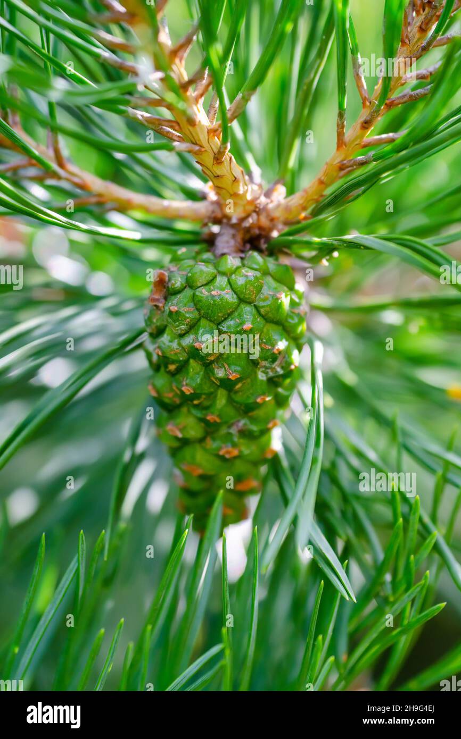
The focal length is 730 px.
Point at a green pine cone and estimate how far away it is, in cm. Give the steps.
Location: (222, 371)
Endpoints: (202, 528), (229, 255)
Size in the image = sqrt((229 - 202)^2 + (528 - 255)^2) = 274 px
Real size: about 4.8 cm
Distance from the camera = focal length * real size / size in the image = 730 * 4.8 / 274 = 12.8 cm
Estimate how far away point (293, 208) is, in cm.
13.3
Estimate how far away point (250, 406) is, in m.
0.128
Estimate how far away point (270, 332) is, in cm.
12.4
